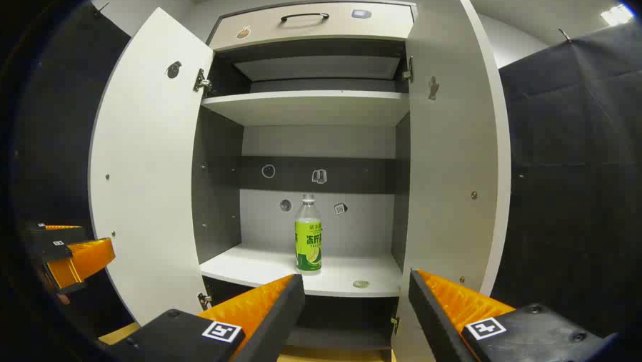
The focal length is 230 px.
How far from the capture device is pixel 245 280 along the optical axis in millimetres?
459

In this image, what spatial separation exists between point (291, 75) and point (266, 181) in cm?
40.8

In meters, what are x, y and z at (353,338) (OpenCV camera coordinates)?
(0.067, 0.486, 0.478)

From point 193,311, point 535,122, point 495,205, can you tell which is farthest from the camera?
point 535,122

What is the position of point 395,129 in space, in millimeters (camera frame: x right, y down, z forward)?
(242, -189, 697)

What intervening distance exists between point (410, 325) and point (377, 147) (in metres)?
0.578

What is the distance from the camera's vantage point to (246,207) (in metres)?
0.768

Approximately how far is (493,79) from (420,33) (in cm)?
24.8

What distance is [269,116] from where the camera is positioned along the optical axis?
61.6cm

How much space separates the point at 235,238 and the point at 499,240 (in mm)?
741

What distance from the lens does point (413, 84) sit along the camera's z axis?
0.371m

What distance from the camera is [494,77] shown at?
14.0 cm

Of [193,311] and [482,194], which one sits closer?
[482,194]

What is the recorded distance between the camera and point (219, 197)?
24.35 inches

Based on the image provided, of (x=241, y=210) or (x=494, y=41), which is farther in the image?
(x=494, y=41)

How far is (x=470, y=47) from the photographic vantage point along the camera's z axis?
0.156 metres

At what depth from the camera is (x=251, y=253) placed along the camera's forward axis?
64.7 centimetres

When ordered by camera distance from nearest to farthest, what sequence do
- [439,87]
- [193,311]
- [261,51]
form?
[439,87], [193,311], [261,51]

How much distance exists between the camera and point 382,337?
0.471m

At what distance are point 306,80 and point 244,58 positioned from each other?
0.837ft

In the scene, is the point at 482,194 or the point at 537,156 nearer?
the point at 482,194

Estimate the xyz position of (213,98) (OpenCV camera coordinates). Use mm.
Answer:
(-263, -217, 472)

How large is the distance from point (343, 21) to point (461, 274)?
0.585 metres
